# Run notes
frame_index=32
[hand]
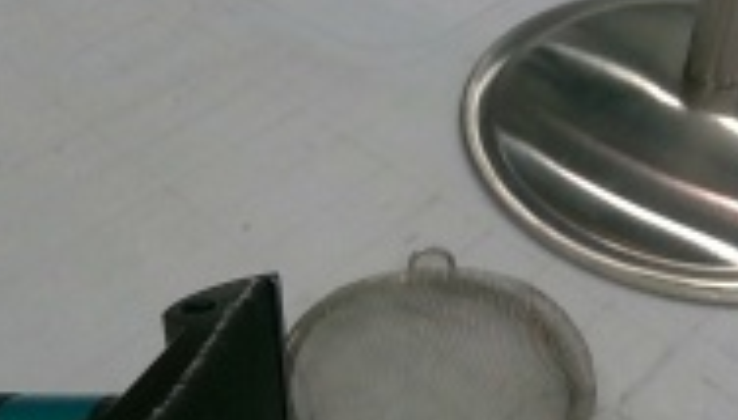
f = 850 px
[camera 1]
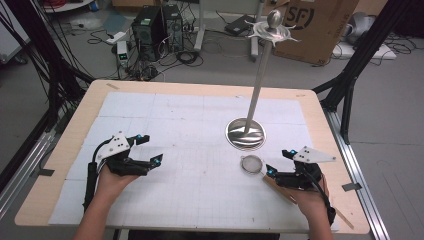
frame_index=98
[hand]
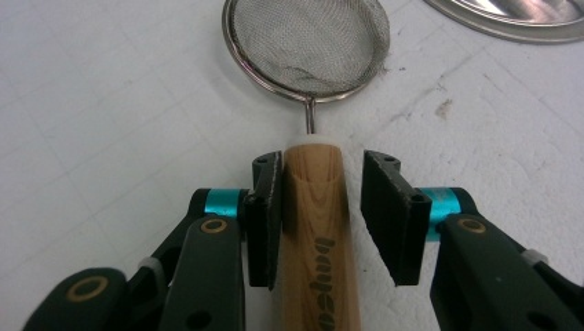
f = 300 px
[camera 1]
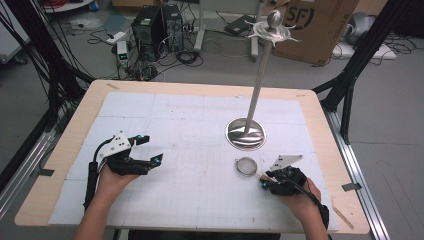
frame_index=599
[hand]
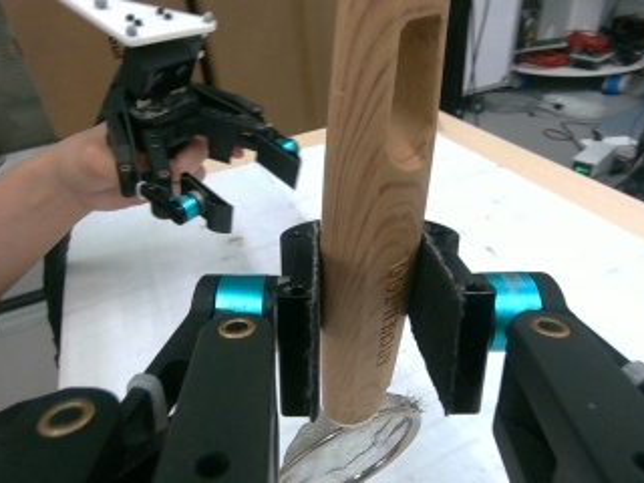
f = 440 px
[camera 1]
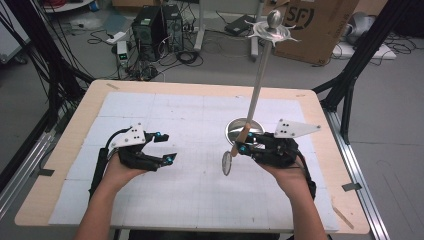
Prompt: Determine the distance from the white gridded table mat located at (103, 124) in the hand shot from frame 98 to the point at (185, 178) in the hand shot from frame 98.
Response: 40 mm or so.

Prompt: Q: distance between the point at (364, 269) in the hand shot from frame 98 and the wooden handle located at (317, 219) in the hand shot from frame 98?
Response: Around 39 mm, point to point.

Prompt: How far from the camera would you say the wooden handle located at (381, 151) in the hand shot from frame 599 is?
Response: Estimated at 82 mm.

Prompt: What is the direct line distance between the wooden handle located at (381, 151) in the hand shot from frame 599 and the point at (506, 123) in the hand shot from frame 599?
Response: About 2391 mm, straight-line.

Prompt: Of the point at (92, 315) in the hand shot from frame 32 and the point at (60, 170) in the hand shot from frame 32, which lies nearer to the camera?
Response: Should be the point at (92, 315) in the hand shot from frame 32.

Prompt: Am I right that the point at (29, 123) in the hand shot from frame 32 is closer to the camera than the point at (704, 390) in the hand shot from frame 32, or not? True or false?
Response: False.

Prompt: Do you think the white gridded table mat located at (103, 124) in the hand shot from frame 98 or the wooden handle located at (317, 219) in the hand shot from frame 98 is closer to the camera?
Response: I'd say the wooden handle.

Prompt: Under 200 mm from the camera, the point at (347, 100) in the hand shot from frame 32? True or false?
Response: False.

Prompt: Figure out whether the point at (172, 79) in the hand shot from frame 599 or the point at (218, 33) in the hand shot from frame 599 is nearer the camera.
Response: Going with the point at (172, 79) in the hand shot from frame 599.

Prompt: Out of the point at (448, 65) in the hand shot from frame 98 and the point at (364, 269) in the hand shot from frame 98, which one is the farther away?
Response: Farther: the point at (448, 65) in the hand shot from frame 98

